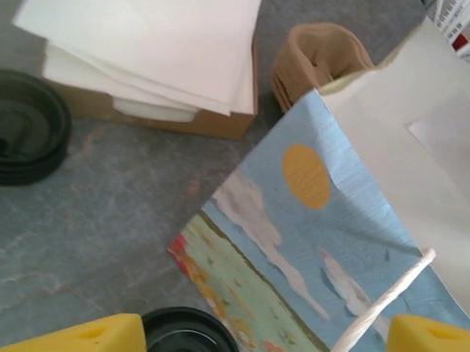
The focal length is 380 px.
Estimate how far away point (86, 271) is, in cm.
33.5
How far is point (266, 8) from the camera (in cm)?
55.3
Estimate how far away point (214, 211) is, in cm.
25.6
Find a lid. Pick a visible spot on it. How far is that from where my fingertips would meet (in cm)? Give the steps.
Where the fingertips would meet: pixel (264, 331), depth ≈ 9.4 cm
Lid: pixel (13, 118), depth ≈ 31.8 cm
Forward = object depth - fingertip depth = 31.8 - 9.4 = 22.4 cm
Right of the fingertips ≈ -21.0 cm
Down from the fingertips ≈ -9.6 cm
Straight-line distance = sqrt(forward^2 + right^2 + down^2) = sqrt(22.4^2 + (-21.0)^2 + (-9.6)^2) = 32.2 cm
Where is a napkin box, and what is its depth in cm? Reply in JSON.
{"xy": [88, 104], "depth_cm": 36.0}
